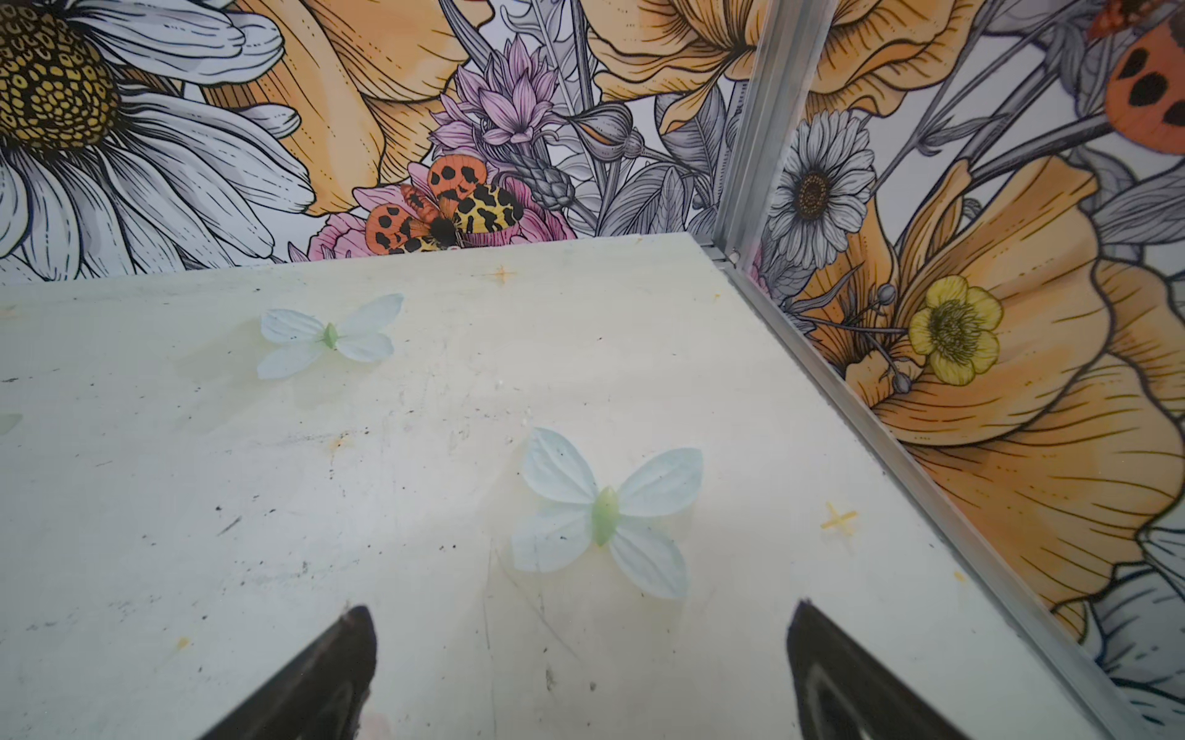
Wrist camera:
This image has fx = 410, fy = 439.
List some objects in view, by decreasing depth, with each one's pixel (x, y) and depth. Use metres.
1. white butterfly: [358, 337], 0.309 m
2. white butterfly: [579, 515], 0.217 m

